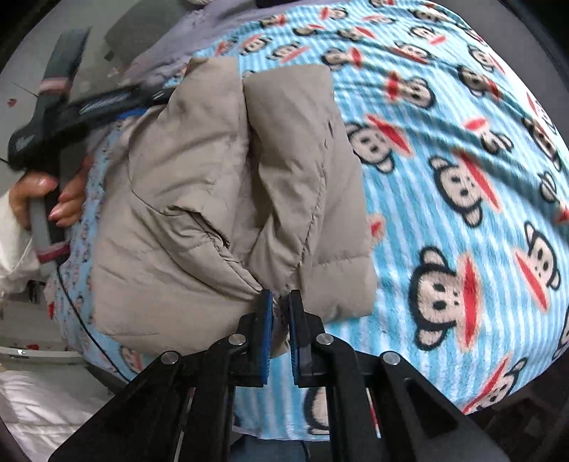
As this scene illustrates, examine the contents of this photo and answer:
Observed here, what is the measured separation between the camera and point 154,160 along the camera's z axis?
0.122 meters

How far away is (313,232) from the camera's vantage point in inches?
4.94

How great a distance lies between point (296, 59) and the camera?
25.7cm

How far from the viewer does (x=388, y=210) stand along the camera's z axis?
0.573 feet

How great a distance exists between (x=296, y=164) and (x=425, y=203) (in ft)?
0.410

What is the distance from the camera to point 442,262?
0.146 meters

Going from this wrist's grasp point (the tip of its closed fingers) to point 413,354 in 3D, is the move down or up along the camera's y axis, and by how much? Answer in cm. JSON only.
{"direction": "down", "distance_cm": 5.0}

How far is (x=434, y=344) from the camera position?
0.427 feet

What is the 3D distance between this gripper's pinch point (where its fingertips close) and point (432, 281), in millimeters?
122

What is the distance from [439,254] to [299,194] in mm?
128

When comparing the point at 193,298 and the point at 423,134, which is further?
the point at 423,134

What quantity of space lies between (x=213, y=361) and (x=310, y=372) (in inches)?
1.31

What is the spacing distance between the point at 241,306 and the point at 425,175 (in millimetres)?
194

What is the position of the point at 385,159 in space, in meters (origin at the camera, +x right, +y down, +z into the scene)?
(0.102, -0.082, 0.187)

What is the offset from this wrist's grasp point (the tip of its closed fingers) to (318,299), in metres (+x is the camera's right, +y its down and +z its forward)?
(0.022, -0.002, 0.004)

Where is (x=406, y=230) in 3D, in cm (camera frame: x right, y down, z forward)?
(10.5, -1.1, 16.5)

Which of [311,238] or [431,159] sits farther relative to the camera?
[431,159]

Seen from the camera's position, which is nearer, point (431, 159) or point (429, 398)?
point (429, 398)

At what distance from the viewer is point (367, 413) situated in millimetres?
42

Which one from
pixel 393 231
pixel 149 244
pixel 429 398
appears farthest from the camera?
pixel 393 231

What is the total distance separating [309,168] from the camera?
12.6 cm

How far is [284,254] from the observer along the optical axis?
12.5cm

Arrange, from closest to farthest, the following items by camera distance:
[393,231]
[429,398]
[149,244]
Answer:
[429,398]
[149,244]
[393,231]

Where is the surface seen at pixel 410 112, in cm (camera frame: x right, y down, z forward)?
(14.8, -14.9, 18.8)

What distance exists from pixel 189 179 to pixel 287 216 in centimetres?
6.3

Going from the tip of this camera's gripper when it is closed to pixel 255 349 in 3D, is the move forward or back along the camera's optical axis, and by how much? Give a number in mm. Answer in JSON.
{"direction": "back", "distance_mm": 53}

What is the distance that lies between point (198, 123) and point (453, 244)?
8.55 inches
